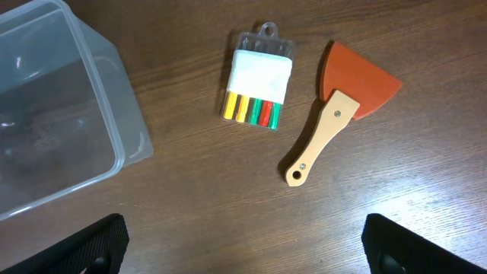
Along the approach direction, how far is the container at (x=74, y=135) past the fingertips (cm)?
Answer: About 23.9 cm
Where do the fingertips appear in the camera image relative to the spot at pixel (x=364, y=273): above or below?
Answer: Above
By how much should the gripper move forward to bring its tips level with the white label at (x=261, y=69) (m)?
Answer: About 0.231 m
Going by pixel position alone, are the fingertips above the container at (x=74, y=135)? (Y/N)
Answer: N
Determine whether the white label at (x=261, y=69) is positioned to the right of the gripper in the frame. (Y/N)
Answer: Y
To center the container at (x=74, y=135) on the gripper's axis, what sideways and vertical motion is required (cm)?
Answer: 23.5 cm left; 7.1 cm down
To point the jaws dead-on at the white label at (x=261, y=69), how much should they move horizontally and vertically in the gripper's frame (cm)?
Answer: 2.3 cm right; 2.1 cm up
